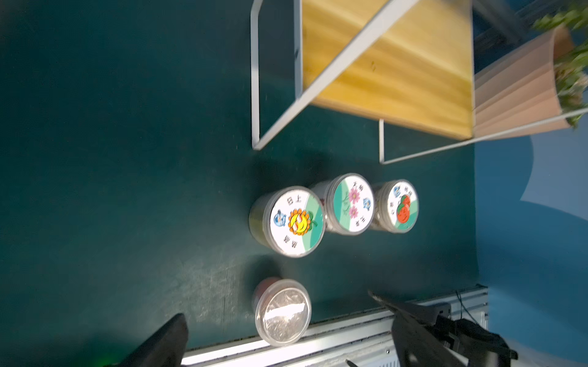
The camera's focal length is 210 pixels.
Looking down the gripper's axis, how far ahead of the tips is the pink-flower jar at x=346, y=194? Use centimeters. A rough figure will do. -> 20 centimeters
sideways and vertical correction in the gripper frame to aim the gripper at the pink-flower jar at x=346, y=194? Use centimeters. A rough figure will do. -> Right: 8 centimeters, down: 4 centimeters
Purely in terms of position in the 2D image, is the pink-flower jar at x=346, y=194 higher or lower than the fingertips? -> Higher
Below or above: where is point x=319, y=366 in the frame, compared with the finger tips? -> Below
